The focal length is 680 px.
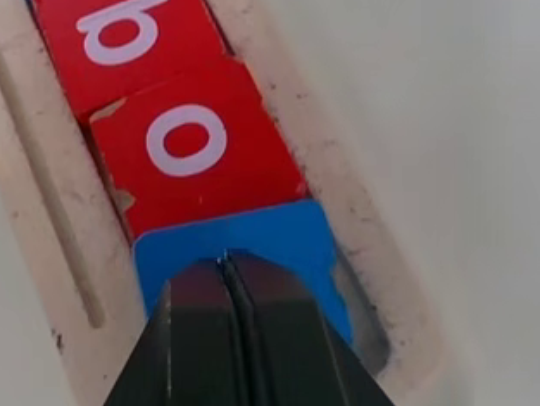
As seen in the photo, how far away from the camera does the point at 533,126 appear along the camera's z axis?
0.135 metres

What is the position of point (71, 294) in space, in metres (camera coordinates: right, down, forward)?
(-0.035, 0.016, 0.117)

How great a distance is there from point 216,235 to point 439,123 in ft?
0.168

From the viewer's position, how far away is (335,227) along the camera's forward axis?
0.390 feet

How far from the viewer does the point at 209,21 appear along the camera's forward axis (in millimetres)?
131

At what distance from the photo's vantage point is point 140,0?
13.2 centimetres

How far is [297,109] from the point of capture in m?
0.128

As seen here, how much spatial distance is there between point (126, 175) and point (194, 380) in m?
0.059

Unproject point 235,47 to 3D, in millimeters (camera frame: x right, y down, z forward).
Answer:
(-7, -30, 131)

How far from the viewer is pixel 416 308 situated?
0.386 ft

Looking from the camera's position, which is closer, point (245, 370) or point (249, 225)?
point (245, 370)

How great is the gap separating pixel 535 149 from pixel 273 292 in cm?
7.6

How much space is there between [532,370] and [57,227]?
8.5cm

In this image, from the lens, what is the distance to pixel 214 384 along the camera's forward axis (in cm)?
6.5

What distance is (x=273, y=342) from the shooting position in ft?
0.226

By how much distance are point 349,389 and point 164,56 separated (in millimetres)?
80

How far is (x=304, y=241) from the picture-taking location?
0.359 feet

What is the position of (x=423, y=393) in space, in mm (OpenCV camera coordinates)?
(25, 31, 114)

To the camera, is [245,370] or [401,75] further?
[401,75]

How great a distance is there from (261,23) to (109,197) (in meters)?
0.046

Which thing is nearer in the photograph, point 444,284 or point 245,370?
point 245,370
